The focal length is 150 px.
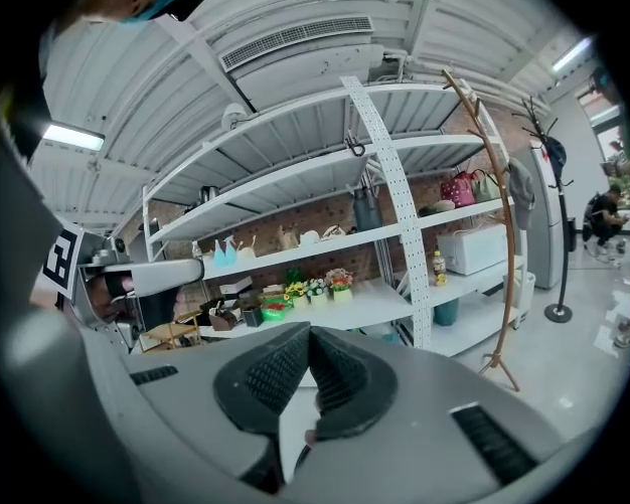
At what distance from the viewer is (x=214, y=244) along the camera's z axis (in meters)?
1.581

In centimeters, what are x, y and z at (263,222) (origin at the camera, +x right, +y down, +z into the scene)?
(-51.7, -29.2, 146.6)

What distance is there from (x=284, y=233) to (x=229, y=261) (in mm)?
412

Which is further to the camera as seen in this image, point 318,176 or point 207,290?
point 207,290

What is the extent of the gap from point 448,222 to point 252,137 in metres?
1.863

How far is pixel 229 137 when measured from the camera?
0.760 m

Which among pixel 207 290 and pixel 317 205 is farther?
pixel 207 290

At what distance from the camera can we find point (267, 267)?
1.510 metres

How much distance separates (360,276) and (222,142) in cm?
152.2

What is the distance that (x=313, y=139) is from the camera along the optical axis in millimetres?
1097

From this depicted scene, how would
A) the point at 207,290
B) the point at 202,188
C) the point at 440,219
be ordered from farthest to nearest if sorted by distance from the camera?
1. the point at 207,290
2. the point at 202,188
3. the point at 440,219

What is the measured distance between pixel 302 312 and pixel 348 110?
141.7 cm

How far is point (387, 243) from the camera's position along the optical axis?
4.333 ft

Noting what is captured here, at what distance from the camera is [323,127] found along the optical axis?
96.3 cm

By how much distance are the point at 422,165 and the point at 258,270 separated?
1814 millimetres

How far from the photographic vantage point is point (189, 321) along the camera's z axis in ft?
3.436

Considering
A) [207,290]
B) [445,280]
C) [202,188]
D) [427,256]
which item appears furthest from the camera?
[207,290]

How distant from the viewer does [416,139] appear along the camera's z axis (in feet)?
2.025

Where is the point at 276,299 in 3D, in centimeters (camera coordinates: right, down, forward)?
(-30.9, 37.8, 117.2)

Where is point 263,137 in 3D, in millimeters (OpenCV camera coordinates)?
(-369, -821, 909)

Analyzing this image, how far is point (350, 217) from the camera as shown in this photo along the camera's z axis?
1.351 metres

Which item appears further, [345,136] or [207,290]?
[207,290]

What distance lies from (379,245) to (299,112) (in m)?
1.165
